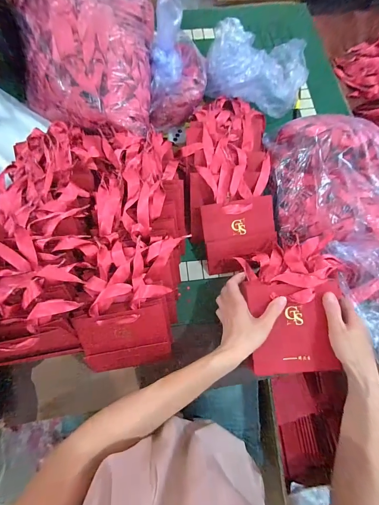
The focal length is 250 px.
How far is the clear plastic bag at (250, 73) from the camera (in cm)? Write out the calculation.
Edges: (208, 51), (305, 82)
Actual span ≈ 23.8 cm
Span in the image = √((305 − 208)² + (82 − 51)²) = 102 px
Depth = focal length × actual span ÷ span in the image = 250 × 23.8 ÷ 102 = 58.3 cm
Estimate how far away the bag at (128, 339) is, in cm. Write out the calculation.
Edges: (81, 347), (170, 327)
Actual span ≈ 15.5 cm
Span in the image = √((170 − 81)² + (347 − 327)²) = 91 px
Depth = focal length × actual span ÷ span in the image = 250 × 15.5 ÷ 91 = 42.6 cm
